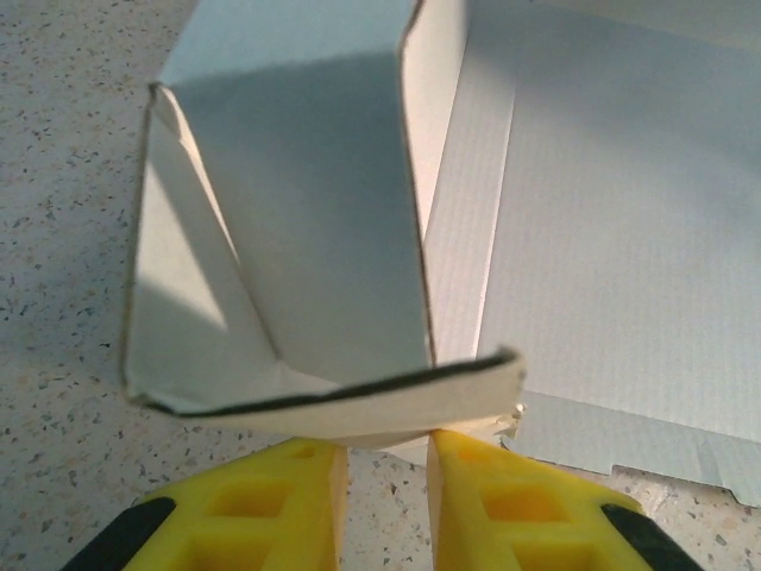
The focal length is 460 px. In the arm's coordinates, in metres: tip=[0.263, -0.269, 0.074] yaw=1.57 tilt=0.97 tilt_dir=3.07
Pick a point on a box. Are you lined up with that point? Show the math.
Box: pixel (551, 161)
Where the gripper would land if lowered vertically: (386, 455)
Offset right in the picture ~ 0.082 m
Offset up in the picture ~ 0.138 m
Picture right, in the arm's axes = (cos(yaw), sin(yaw)) = (cos(1.57), sin(1.57)) = (0.001, 1.000)
Picture up, in the arm's axes = (-sin(yaw), cos(yaw)) = (-1.000, 0.001)
Move = offset right * picture right + offset up * picture up = 0.082 * (0.001, 1.000) + 0.138 * (-1.000, 0.001) = (-0.138, 0.082) m
New position = tip + move = (0.263, -0.269) + (-0.138, 0.082) = (0.125, -0.187) m
Length of the move = sqrt((-0.138)**2 + 0.082**2) = 0.161 m
Lined up (within 0.02 m)? 0.161 >= 0.02, so no
